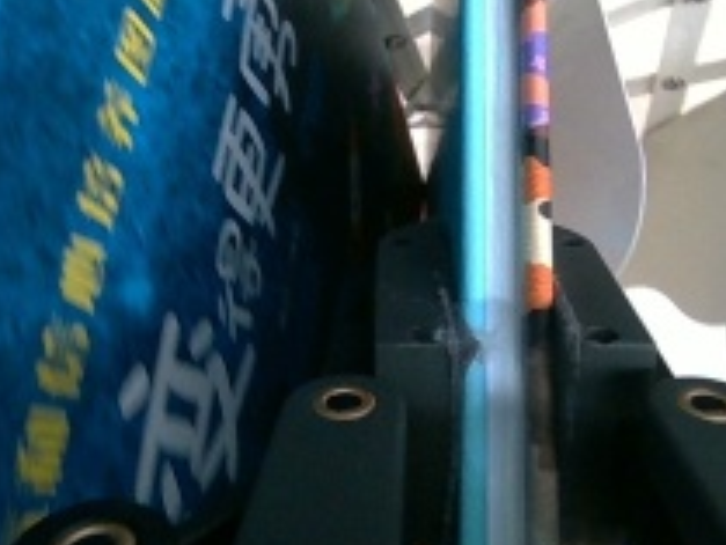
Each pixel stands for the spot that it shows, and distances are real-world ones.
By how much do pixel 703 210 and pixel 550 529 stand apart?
0.26 meters

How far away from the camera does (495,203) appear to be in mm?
87

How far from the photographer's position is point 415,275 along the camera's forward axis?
0.09 m

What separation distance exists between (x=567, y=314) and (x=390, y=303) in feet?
0.07

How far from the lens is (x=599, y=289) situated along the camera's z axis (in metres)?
0.09

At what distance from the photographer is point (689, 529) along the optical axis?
2.38 inches

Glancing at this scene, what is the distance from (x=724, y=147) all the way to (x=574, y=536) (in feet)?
0.86

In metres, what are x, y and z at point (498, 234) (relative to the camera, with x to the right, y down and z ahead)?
(0.016, -0.004, 0.086)

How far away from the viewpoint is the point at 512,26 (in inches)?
3.60

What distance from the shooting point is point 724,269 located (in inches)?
11.39

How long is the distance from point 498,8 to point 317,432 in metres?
0.06

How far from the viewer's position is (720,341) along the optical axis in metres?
0.40

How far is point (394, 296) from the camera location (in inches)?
3.48

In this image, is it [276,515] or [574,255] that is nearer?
[276,515]

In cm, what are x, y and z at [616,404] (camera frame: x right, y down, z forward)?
(2.6, 1.3, 7.6)

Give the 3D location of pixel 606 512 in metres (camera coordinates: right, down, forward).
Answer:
(0.026, 0.025, 0.080)

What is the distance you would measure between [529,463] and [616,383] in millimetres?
12

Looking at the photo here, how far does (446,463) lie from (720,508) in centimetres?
3.0

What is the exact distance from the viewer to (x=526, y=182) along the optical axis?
0.285 ft
